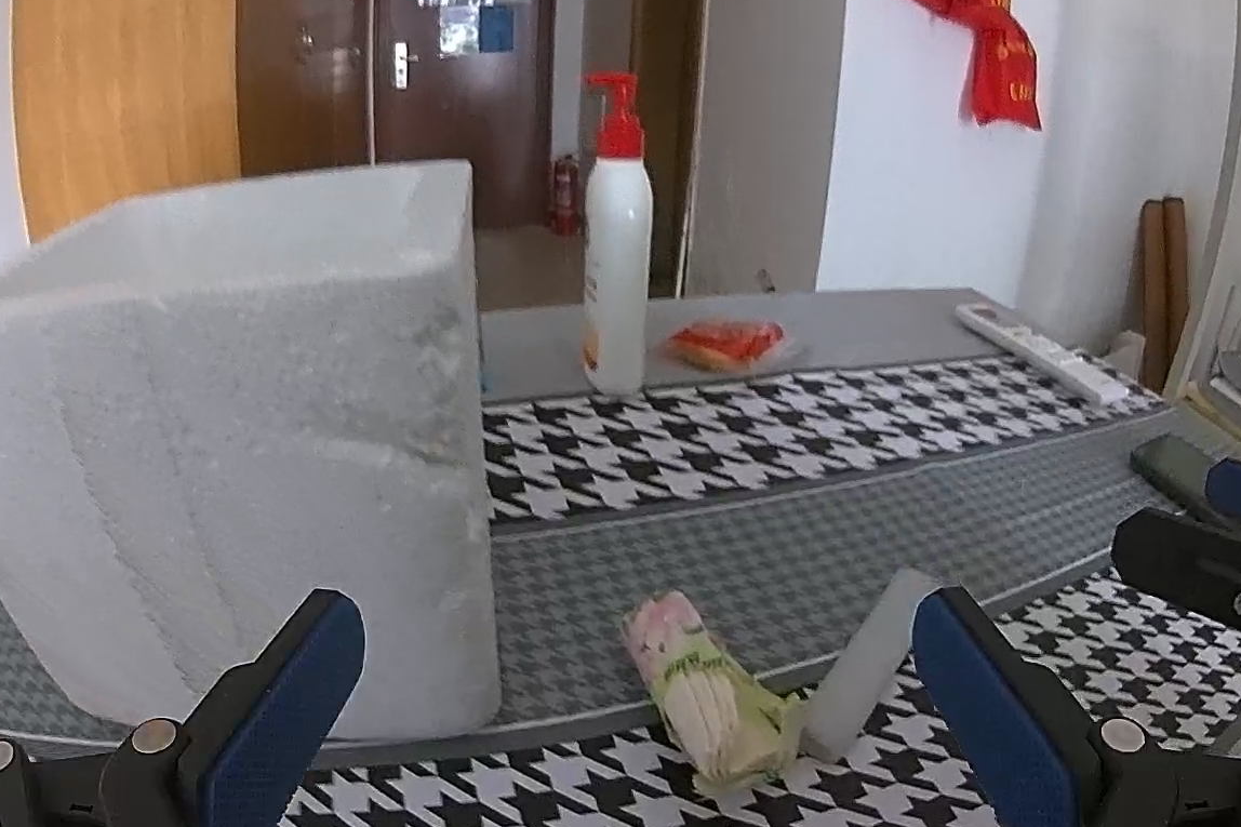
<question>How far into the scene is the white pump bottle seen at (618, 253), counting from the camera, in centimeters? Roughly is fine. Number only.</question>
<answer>38</answer>
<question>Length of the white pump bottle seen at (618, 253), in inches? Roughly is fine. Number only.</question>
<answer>8</answer>
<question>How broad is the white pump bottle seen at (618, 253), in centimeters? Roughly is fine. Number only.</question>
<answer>4</answer>
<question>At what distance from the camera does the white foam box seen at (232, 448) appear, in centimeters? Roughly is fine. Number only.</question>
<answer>13</answer>
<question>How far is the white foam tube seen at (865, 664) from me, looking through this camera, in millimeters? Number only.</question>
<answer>226</answer>
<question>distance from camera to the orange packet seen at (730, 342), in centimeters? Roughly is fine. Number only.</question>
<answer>46</answer>
